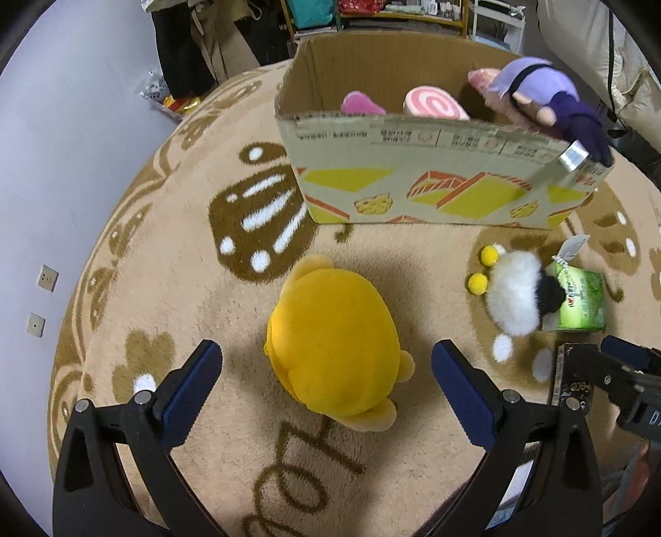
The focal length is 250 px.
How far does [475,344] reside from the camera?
0.519ft

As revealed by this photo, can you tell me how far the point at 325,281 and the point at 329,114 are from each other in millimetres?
90

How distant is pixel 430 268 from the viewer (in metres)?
0.184

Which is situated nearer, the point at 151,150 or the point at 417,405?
the point at 417,405

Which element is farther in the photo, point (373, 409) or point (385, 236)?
point (385, 236)

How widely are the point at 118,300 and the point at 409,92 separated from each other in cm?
38.2

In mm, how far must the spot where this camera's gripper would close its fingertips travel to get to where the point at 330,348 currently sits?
9

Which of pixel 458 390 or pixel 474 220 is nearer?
pixel 458 390

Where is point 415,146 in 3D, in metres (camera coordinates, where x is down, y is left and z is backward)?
(-0.065, -0.047, -0.117)

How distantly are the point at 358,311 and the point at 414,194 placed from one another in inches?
3.46

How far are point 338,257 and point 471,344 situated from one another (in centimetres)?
12.2

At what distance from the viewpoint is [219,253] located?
0.212 metres

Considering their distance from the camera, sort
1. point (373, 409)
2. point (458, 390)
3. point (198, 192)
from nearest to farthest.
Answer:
point (458, 390) → point (373, 409) → point (198, 192)

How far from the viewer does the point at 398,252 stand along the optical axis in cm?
19.3

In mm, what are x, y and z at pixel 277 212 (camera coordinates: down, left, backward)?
(-51, 44, -220)

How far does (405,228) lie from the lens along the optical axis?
7.85 inches

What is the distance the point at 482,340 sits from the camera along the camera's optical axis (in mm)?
158

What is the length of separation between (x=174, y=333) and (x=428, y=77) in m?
0.340

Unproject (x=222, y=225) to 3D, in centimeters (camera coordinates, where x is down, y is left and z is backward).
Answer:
(-4.1, 9.7, -22.1)

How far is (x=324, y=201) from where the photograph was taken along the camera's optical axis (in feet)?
0.584

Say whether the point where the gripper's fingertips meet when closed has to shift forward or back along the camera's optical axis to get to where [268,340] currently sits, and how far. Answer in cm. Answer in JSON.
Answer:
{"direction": "forward", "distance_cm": 2.1}

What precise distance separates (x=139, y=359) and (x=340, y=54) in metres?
0.343

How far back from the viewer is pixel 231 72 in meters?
0.782

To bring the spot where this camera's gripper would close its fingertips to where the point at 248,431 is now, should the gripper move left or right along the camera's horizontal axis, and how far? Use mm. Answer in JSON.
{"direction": "left", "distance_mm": 58}

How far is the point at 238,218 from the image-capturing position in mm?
219

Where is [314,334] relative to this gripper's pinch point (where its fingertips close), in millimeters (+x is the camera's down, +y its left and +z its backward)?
(1, 7, -8)

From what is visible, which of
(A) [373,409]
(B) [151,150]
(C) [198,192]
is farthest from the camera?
(B) [151,150]
